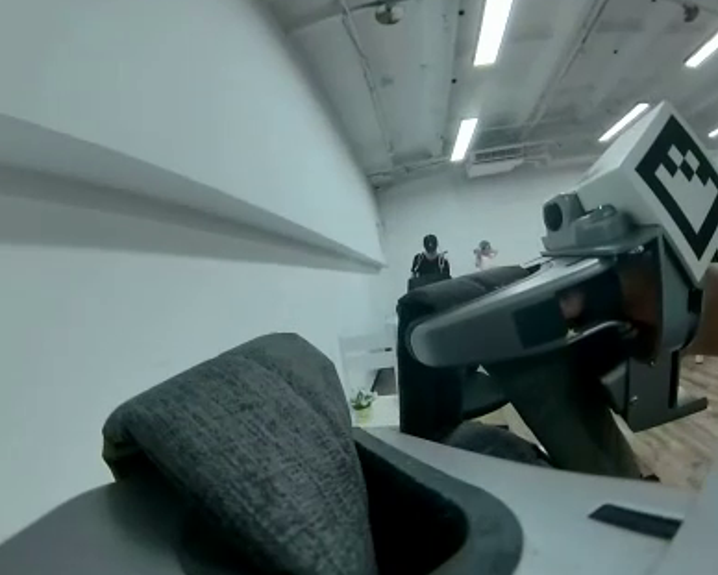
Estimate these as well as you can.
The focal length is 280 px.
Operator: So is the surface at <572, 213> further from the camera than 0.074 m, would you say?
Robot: Yes.
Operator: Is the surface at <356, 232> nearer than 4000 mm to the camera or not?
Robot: Yes.
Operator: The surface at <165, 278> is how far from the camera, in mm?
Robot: Roughly 661 mm.
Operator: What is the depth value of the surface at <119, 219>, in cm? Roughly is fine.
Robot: Roughly 53 cm.
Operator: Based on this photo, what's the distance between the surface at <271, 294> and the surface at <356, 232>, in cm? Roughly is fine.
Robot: Roughly 167 cm.
